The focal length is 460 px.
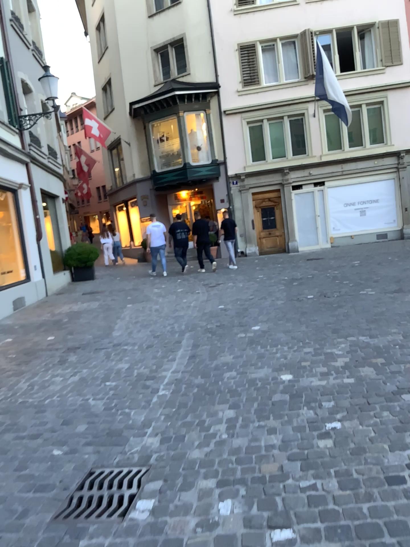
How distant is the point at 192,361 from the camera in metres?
4.38

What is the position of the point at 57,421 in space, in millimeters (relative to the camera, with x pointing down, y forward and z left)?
(1110, 3299, 1060)

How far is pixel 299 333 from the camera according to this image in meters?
4.81

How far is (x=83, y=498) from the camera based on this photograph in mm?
2346

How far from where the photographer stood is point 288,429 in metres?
2.70

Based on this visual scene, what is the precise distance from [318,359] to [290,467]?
66.7 inches

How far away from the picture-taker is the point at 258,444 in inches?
101

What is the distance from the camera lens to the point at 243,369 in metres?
3.91

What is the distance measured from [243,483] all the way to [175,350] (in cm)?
267

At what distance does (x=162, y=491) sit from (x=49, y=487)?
65 centimetres

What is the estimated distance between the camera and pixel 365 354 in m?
3.83

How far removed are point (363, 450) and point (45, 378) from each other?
3025 millimetres

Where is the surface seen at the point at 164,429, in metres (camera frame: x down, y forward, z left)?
(1.05, 2.96, 0.26)

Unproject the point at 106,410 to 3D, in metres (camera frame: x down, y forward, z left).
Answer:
(1.06, 3.40, 0.72)

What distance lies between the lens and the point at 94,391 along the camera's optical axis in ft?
12.5

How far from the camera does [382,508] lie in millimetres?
1890
